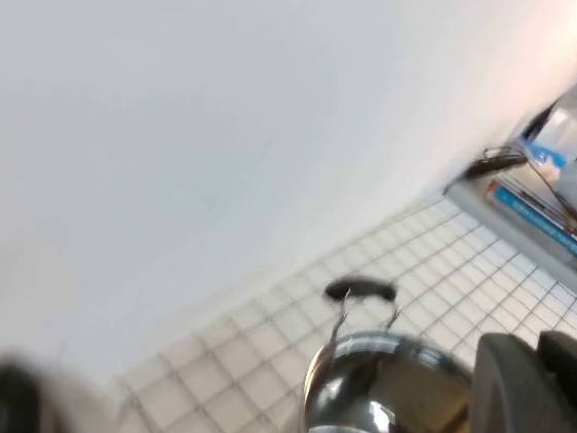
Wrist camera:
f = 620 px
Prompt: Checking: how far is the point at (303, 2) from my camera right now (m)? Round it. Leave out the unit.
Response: 0.38

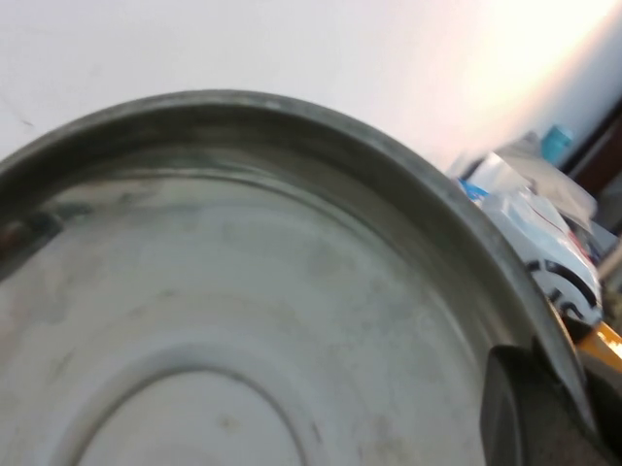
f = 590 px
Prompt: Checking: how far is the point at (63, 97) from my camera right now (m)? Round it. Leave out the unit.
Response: 0.42

